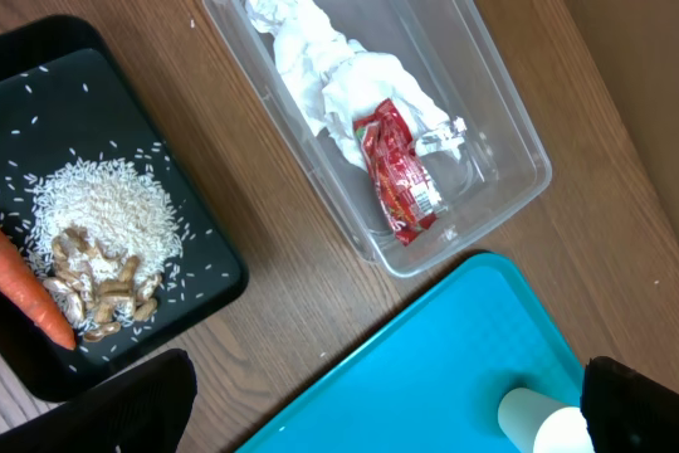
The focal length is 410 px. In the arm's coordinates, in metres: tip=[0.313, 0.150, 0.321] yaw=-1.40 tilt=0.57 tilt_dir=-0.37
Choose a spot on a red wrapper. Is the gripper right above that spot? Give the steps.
Red wrapper: at (409, 196)
Going straight down, the gripper lands at: (285, 268)
Offset right in the image: about 0.112 m
Offset up in the image: about 0.071 m
Image right, in the arm's axes = (cos(yaw), sin(yaw)) = (cos(-1.40), sin(-1.40)) = (0.170, -0.985)
Image up, in the arm's axes = (-sin(yaw), cos(yaw)) = (0.985, 0.170)
Move = offset right * image right + offset up * image up = 0.112 * (0.170, -0.985) + 0.071 * (0.985, 0.170) = (0.089, -0.098) m
Goal = tip + move = (0.313, 0.150) + (0.089, -0.098) = (0.402, 0.052) m
Distance to move = sqrt(0.089^2 + (-0.098)^2) = 0.132 m
Lined up (within 0.02 m)? 0.132 >= 0.02, so no
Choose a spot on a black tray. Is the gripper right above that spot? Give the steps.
Black tray: at (91, 118)
Going straight down, the gripper lands at: (285, 268)
Offset right in the image: about -0.170 m
Offset up in the image: about 0.133 m
Image right, in the arm's axes = (cos(yaw), sin(yaw)) = (cos(-1.40), sin(-1.40)) = (0.170, -0.985)
Image up, in the arm's axes = (-sin(yaw), cos(yaw)) = (0.985, 0.170)
Move = offset right * image right + offset up * image up = -0.170 * (0.170, -0.985) + 0.133 * (0.985, 0.170) = (0.102, 0.190) m
Goal = tip + move = (0.313, 0.150) + (0.102, 0.190) = (0.415, 0.340) m
Distance to move = sqrt(0.102^2 + 0.190^2) = 0.216 m
Lined up (within 0.02 m)? 0.216 >= 0.02, so no
